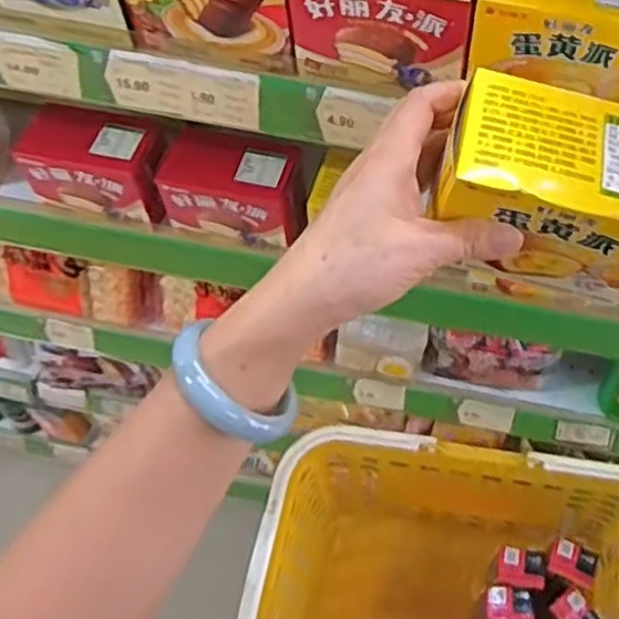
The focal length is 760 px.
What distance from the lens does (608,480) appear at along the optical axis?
2.835 feet

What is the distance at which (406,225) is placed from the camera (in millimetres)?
337

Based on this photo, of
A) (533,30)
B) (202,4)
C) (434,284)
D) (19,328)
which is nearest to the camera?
(533,30)

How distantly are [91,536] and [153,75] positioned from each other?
285 mm

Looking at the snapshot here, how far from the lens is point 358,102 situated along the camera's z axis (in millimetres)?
475

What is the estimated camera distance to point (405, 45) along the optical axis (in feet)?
1.39

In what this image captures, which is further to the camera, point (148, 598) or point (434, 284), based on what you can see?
point (434, 284)

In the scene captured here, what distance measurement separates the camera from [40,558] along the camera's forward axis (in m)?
0.37

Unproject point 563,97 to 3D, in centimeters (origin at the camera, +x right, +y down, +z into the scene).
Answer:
(12.0, -10.0, 33.6)

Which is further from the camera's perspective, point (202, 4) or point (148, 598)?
point (202, 4)

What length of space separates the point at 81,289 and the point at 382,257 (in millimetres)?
660

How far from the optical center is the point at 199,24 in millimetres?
462

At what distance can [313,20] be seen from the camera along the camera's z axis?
16.93 inches

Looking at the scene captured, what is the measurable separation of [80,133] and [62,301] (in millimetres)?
326

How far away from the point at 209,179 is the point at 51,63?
0.16m

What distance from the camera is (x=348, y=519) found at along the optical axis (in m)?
1.10

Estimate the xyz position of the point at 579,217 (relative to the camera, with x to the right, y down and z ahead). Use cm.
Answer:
(12.0, -4.0, 32.1)

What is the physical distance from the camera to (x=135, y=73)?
506 mm

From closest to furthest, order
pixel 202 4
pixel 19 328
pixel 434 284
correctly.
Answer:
1. pixel 202 4
2. pixel 434 284
3. pixel 19 328

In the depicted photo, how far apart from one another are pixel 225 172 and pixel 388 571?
0.64 meters

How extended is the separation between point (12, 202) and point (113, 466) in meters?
0.45

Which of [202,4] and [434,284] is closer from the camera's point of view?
[202,4]

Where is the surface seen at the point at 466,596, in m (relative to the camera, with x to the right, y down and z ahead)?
(0.207, 0.352, 1.035)
